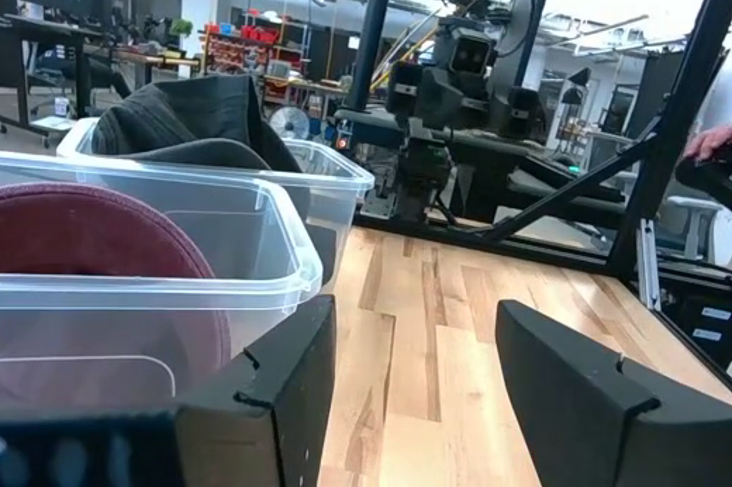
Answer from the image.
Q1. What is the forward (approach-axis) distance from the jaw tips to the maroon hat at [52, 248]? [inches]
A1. Around 4.5 in.

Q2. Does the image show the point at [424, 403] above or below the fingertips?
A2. Below.

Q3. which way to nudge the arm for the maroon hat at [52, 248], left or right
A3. Left.

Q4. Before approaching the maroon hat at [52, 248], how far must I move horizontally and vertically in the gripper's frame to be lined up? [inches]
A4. Left 6.9 in, down 1.1 in.

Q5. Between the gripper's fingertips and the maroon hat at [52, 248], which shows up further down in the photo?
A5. The gripper's fingertips.

